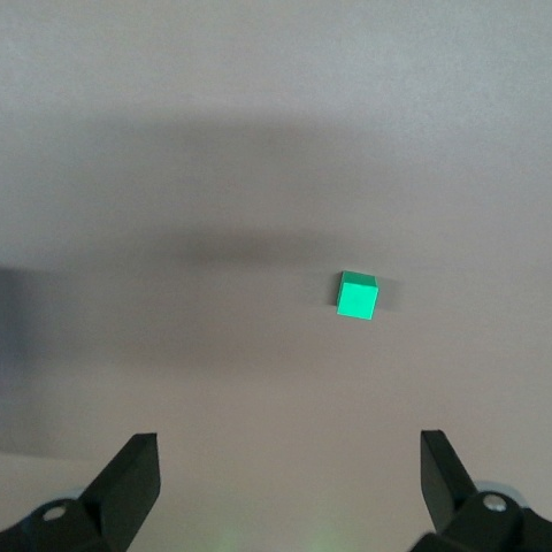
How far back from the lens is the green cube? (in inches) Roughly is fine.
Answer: The depth is 18 inches.
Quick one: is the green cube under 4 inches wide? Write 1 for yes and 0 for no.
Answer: 1
